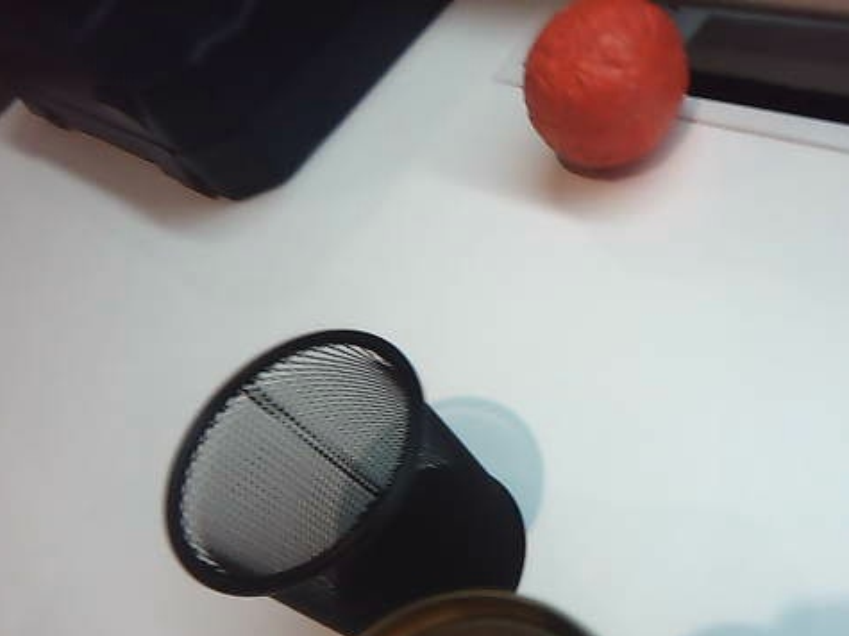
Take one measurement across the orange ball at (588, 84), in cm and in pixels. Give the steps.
Real size: about 7.2 cm
Endpoints: (524, 84), (687, 84)
Apparent size = 687 - 524 = 163 px
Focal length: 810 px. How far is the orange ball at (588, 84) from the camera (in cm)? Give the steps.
Depth = focal length * real size / apparent size = 810 * 7.2 / 163 = 35.8 cm
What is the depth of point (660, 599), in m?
0.28
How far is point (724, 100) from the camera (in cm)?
39.4
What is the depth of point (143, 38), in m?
0.47
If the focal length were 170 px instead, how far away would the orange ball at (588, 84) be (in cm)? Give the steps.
Depth = focal length * real size / apparent size = 170 * 7.2 / 163 = 7.5 cm
